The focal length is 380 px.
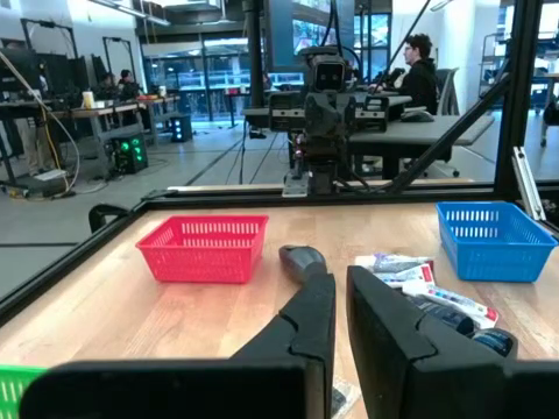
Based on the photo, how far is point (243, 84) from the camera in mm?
4440

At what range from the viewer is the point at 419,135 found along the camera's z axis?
43.64 inches

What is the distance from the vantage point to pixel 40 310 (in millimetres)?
467

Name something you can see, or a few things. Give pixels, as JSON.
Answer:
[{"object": "blue basket", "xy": [494, 238]}, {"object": "red basket", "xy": [203, 247]}]

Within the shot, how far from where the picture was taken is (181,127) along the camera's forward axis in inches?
176.52

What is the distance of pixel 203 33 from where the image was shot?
175.78 inches

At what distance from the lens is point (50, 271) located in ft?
1.74

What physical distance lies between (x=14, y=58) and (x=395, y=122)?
11.666 ft

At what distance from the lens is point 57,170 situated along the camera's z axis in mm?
4028

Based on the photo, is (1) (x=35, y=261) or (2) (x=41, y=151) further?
(2) (x=41, y=151)

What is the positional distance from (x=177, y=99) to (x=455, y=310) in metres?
4.49

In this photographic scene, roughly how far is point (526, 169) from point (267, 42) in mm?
826

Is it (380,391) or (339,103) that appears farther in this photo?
(339,103)

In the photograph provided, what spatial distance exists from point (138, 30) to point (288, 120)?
187.41 inches

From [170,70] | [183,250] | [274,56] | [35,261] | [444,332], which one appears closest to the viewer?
[444,332]

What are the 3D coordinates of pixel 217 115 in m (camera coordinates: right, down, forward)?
(-0.745, -1.133, 4.624)

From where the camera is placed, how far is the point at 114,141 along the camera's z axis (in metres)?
3.91

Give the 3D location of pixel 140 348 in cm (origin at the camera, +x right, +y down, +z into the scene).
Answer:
(-13.9, 14.0, 38.3)
